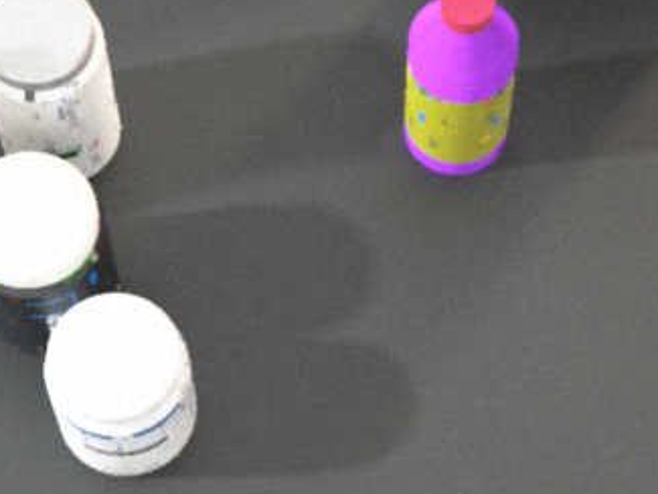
Operator: Work out how far the point at 484,61 is from the camera's viewpoint. A rough figure will do.
Robot: 1.4 m from the camera.
Operator: Give the depth of the point at 389,324 relative to the camera. A rough figure will do.
Robot: I'd say 1.4 m.
Operator: Determine the distance from the point at 100,88 to the bottle @ 460,77. A rough figure will do.
Robot: Around 0.2 m.
Operator: If I drew a straight line from the point at 13,197 to the point at 584,420, how long would it be? A rough figure will do.
Robot: About 0.3 m, straight-line.
Operator: Depth of the bottle @ 460,77 from the viewer? A rough figure will do.
Robot: About 1.4 m from the camera.
Operator: How far into the scene is the point at 584,420, counting from the camera? A rough figure will do.
Robot: It's about 1.4 m away.
